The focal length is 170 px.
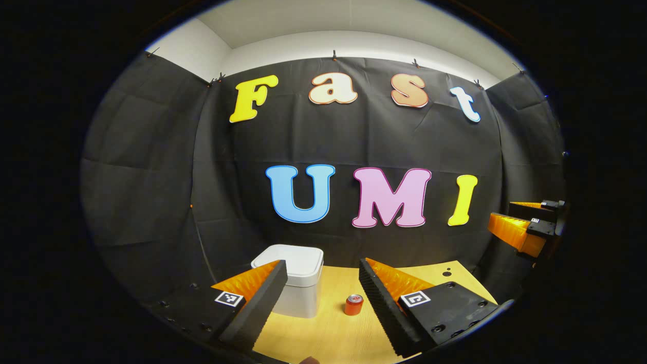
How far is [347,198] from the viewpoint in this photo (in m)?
0.74

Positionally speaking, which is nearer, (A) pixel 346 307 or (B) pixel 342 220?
(A) pixel 346 307

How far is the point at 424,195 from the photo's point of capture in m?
0.66

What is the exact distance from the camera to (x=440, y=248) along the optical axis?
2.189 ft

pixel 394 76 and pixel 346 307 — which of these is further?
pixel 394 76

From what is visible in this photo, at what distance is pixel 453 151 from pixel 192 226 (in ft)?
4.72

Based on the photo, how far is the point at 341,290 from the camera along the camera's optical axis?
0.61 meters

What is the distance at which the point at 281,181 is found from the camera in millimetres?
770

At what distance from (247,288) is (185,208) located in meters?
0.88

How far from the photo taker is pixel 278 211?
0.80m

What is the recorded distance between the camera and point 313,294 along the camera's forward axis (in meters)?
0.40

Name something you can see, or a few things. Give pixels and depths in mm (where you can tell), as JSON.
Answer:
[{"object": "red pop can", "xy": [354, 304], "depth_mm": 402}, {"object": "wooden desktop", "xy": [330, 330]}, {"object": "white garbage bin", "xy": [299, 281], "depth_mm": 372}]

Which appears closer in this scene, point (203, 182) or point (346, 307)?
point (346, 307)

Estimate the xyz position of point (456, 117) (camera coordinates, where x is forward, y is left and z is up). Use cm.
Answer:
(58.5, -68.9, 39.0)

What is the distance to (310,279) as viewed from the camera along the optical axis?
383 millimetres

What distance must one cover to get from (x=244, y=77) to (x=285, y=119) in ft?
1.70

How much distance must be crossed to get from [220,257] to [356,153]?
3.336 ft

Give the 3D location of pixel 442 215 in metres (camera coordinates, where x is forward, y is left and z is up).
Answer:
(0.649, -0.593, -0.185)
